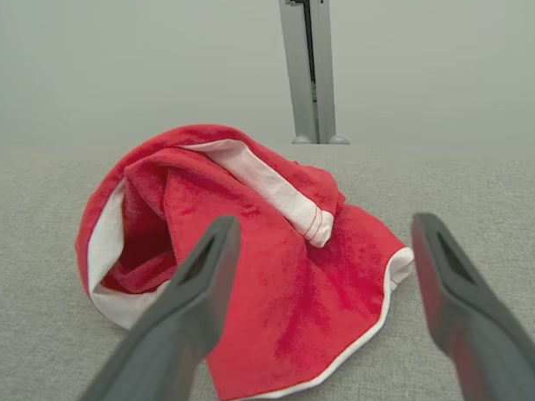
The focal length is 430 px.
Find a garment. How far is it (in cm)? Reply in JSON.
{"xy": [323, 268], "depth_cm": 26.7}
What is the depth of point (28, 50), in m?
0.812
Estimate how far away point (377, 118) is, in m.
0.746
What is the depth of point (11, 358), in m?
0.252
